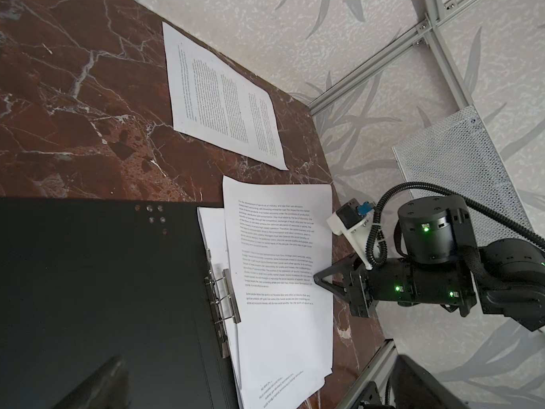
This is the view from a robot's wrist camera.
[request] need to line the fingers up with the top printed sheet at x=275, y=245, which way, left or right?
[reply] right
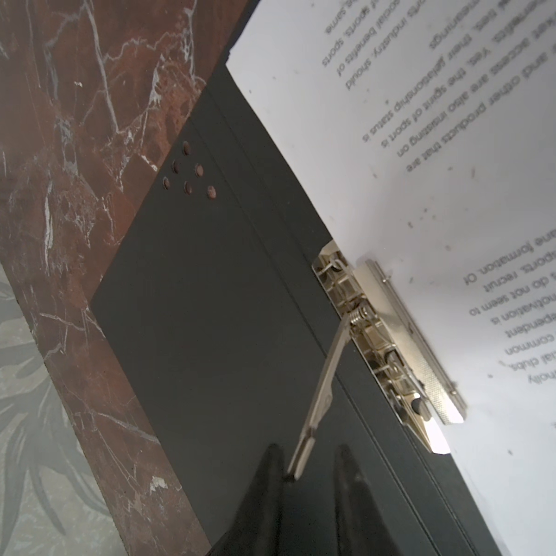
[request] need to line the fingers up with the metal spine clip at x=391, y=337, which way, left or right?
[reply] right
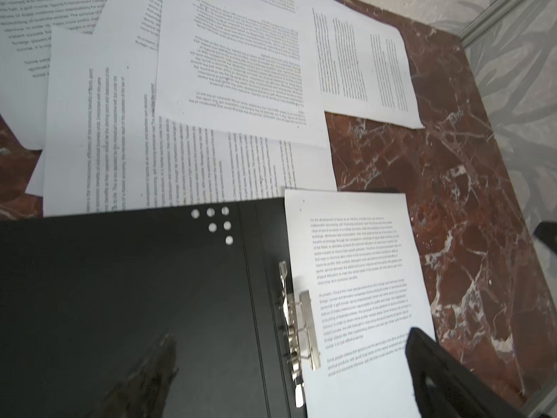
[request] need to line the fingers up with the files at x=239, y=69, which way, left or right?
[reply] left
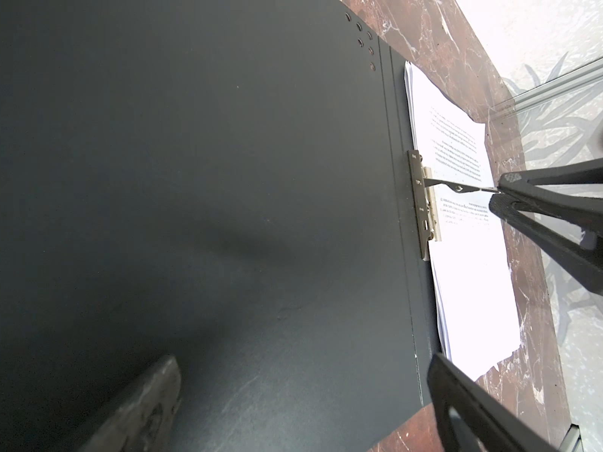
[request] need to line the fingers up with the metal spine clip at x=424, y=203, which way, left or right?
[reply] right
